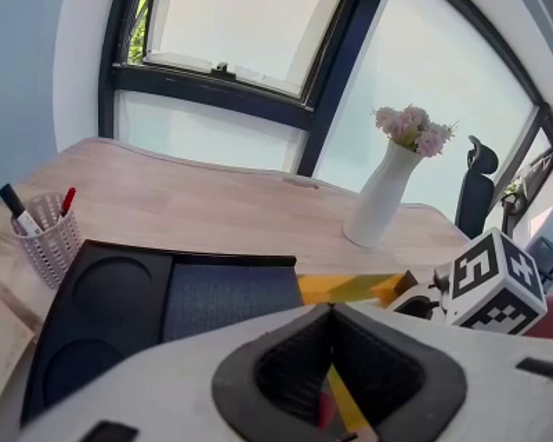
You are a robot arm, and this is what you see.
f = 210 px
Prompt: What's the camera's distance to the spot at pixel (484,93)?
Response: approx. 73.2 centimeters

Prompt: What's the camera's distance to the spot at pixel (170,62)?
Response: approx. 82.5 centimeters

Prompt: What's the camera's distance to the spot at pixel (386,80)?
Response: approx. 77.7 centimeters

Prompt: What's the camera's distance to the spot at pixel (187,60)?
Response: approx. 83.0 centimeters

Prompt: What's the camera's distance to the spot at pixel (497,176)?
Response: approx. 110.3 centimeters

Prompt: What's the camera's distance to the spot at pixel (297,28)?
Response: approx. 72.7 centimeters

